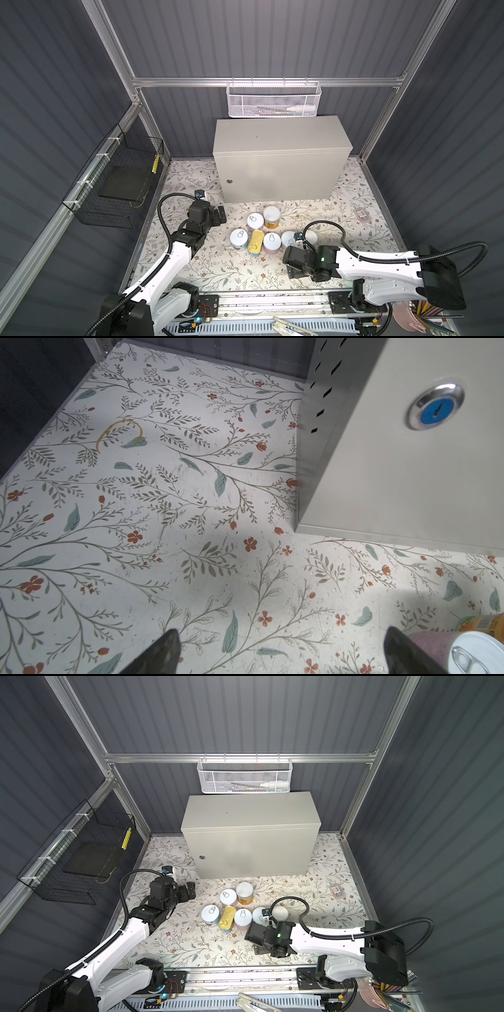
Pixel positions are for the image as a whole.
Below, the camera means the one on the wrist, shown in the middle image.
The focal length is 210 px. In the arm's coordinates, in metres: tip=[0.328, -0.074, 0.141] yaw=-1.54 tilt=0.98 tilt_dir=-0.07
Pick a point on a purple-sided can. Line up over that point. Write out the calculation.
Purple-sided can: at (489, 669)
Spot straight below the gripper: (259, 643)
Offset right in the image ≈ 0.186 m
Offset up in the image ≈ -0.020 m
Image right, in the arm's axes = (cos(yaw), sin(yaw)) = (cos(-1.54), sin(-1.54)) = (0.031, -1.000)
Image up, in the arm's axes = (-sin(yaw), cos(yaw)) = (1.000, 0.031)
Move = offset right · image right + offset up · image up = 0.186 · (0.031, -1.000) + (-0.020) · (1.000, 0.031) = (-0.014, -0.187) m
Target = tip + move = (0.328, -0.074) + (-0.014, -0.187) = (0.314, -0.261) m
Length of the move = √((-0.014)² + (-0.187)²) = 0.188 m
Already lined up (within 0.02 m)? 0.188 ≥ 0.02, so no
